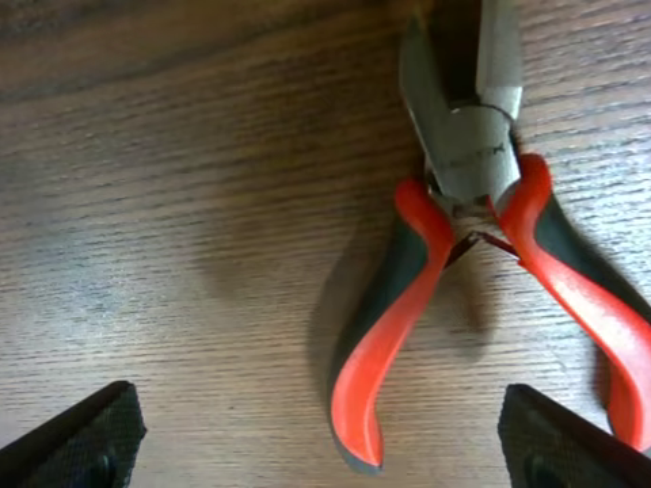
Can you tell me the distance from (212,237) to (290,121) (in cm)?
3.1

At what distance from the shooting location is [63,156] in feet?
0.283

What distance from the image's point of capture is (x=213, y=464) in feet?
0.472

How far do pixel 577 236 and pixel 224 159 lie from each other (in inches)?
2.60

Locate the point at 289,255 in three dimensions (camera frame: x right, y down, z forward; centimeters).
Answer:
(-0.8, 0.2, 9.4)

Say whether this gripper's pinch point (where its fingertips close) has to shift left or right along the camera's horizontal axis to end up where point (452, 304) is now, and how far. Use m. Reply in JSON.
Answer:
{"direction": "right", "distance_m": 0.030}

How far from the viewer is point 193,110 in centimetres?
7.9

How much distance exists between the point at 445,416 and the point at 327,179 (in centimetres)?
7.5

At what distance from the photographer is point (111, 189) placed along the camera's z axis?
0.089 meters

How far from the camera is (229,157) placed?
0.083 meters

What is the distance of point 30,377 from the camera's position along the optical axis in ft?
0.422

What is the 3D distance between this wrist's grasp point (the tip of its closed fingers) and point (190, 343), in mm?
38

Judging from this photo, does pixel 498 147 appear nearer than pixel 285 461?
Yes

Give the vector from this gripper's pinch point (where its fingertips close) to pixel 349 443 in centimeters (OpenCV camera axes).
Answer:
(0.8, 1.4, 1.2)

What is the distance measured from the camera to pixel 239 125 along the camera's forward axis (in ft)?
0.260

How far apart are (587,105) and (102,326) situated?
11.7 cm

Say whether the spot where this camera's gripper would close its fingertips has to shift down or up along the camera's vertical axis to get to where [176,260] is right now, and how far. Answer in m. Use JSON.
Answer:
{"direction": "up", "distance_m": 0.031}

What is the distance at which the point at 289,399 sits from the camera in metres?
0.121

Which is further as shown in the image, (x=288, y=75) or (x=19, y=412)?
(x=19, y=412)

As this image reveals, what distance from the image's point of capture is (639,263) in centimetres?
8.7

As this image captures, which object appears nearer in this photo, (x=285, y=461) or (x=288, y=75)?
(x=288, y=75)

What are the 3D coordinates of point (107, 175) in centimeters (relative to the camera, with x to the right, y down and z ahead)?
(-4.4, -1.4, 8.8)

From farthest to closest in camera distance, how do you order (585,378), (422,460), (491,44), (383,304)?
(422,460), (585,378), (383,304), (491,44)

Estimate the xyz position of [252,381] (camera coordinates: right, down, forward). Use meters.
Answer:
(-0.020, 0.037, 0.118)

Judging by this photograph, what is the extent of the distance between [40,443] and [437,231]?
0.071m

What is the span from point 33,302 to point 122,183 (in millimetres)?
49

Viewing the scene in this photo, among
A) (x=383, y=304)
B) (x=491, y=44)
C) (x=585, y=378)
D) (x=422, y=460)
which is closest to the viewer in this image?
(x=491, y=44)
